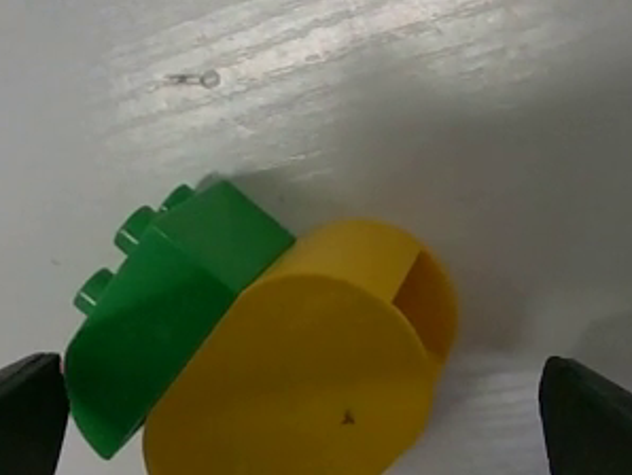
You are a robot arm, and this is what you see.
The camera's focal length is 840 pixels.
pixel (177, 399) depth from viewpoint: 14.7 centimetres
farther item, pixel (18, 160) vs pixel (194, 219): pixel (18, 160)
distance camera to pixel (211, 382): 14.4 centimetres
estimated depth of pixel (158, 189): 17.2 centimetres
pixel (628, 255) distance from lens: 14.8 centimetres
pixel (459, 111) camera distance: 15.0 centimetres
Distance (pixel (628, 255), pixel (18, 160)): 12.6 centimetres
